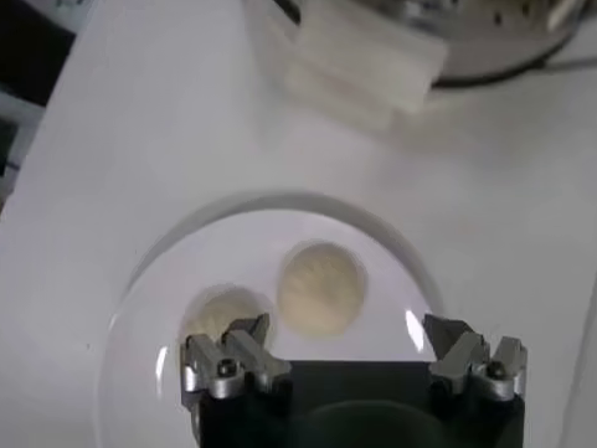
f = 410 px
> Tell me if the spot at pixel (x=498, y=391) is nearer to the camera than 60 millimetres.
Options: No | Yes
No
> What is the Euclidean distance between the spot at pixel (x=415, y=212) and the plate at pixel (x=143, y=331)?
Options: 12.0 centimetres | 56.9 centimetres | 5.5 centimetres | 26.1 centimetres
26.1 centimetres
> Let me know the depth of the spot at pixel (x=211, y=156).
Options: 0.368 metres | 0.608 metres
0.368 metres
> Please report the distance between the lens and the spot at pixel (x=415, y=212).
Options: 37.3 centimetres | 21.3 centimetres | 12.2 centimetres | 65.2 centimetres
37.3 centimetres
